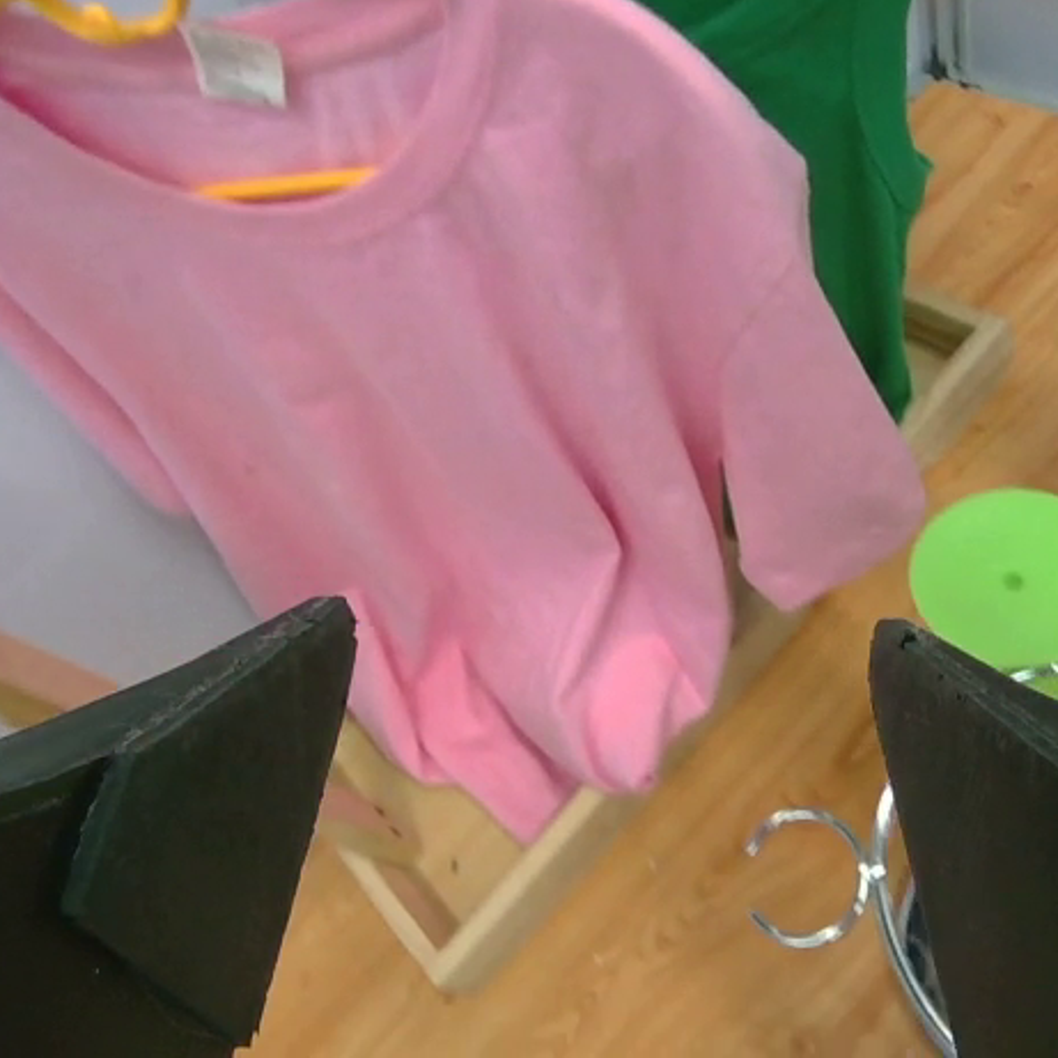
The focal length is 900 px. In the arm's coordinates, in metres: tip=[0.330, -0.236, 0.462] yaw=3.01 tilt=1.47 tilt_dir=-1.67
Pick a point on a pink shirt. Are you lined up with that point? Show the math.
Pink shirt: at (453, 393)
Going straight down, the gripper lands at: (882, 970)
Offset right in the picture ≈ -0.132 m
Offset up in the picture ≈ 0.207 m
Picture right, in the arm's axes = (cos(yaw), sin(yaw)) = (cos(3.01), sin(3.01)) = (-0.991, 0.131)
Picture up, in the arm's axes = (-sin(yaw), cos(yaw)) = (-0.131, -0.991)
Move = offset right · picture right + offset up · picture up = -0.132 · (-0.991, 0.131) + 0.207 · (-0.131, -0.991) = (0.104, -0.222) m
New position = tip + move = (0.330, -0.236) + (0.104, -0.222) = (0.434, -0.458) m
Length of the move = √(0.104² + (-0.222)²) = 0.245 m
Lined up (within 0.02 m)? 0.245 ≥ 0.02, so no
